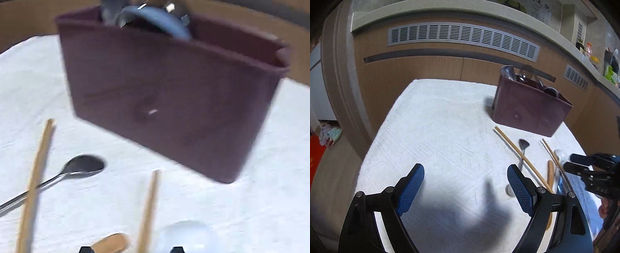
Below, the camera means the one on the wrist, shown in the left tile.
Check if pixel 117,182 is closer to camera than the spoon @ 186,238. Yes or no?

No.

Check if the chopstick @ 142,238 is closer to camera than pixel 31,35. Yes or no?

Yes.

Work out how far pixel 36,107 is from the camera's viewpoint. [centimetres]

26.8 cm.

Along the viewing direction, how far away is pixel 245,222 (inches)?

6.6 in.

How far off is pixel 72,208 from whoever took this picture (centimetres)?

16.9 cm.

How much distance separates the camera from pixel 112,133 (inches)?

9.2 in.

